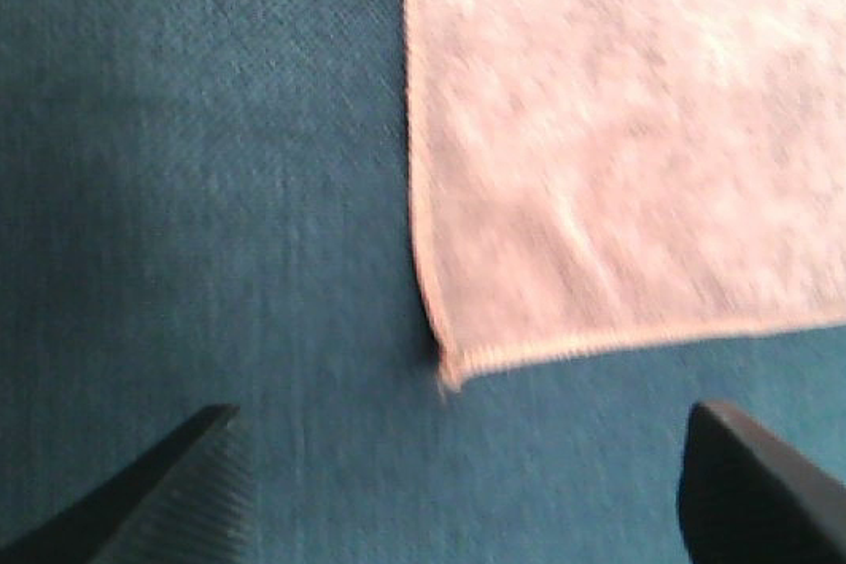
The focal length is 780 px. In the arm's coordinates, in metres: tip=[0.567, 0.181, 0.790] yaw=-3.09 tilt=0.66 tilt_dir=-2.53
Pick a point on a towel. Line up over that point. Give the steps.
Towel: at (676, 115)
Going straight down, the gripper lands at: (292, 385)
Error right in the image ≈ 0.137 m
Error up in the image ≈ 0.075 m
Image right, in the arm's axes = (cos(yaw), sin(yaw)) = (cos(-3.09), sin(-3.09)) = (-0.999, -0.052)
Image up, in the arm's axes = (-sin(yaw), cos(yaw)) = (0.052, -0.999)
Move = error right × image right + error up × image up = 0.137 × (-0.999, -0.052) + 0.075 × (0.052, -0.999) = (-0.133, -0.082) m
New position = tip + move = (0.567, 0.181) + (-0.133, -0.082) = (0.434, 0.099) m
Length of the move = √((-0.133)² + (-0.082)²) = 0.156 m
Already lined up (within 0.02 m)? 0.156 ≥ 0.02, so no
